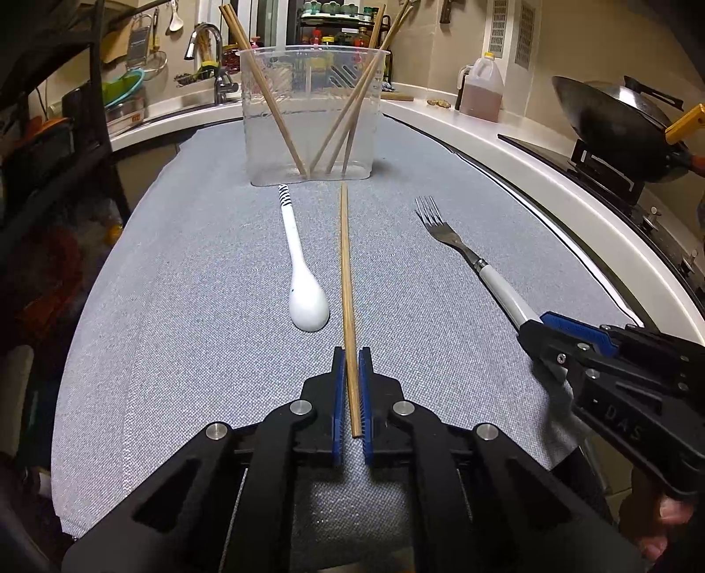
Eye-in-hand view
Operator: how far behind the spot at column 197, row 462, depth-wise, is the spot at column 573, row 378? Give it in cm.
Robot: Roughly 4.0 centimetres farther from the camera.
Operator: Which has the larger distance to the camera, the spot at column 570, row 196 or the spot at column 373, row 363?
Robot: My answer is the spot at column 570, row 196.
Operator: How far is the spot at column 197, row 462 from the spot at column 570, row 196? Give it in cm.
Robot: 36.9 centimetres
